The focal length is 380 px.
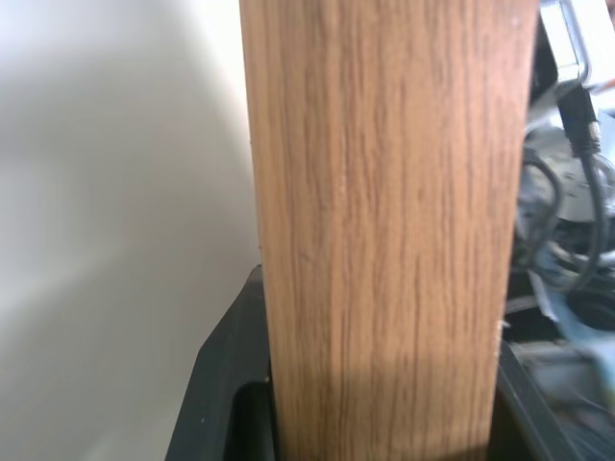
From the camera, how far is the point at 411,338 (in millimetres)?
50

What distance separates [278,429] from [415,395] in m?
0.022

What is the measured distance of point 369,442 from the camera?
0.053 m

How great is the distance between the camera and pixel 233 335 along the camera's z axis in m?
0.066

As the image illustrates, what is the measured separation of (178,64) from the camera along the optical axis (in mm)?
153

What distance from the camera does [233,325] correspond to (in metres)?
0.068

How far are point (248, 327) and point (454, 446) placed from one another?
3.7 cm

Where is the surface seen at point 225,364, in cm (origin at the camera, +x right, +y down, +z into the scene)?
(-1.3, 2.1, 6.0)

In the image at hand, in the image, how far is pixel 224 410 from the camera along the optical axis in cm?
5.3

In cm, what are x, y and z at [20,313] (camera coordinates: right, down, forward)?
(-6.9, 2.0, 9.0)

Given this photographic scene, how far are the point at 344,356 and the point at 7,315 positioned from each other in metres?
0.085

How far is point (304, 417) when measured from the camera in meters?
0.054

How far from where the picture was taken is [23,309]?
0.299 ft

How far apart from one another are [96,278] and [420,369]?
0.311ft

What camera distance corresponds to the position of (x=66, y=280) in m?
0.101

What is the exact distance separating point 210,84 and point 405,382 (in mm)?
154

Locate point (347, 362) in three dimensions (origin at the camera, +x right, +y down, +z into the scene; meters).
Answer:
(0.005, 0.017, 0.050)

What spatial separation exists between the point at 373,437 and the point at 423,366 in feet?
0.041
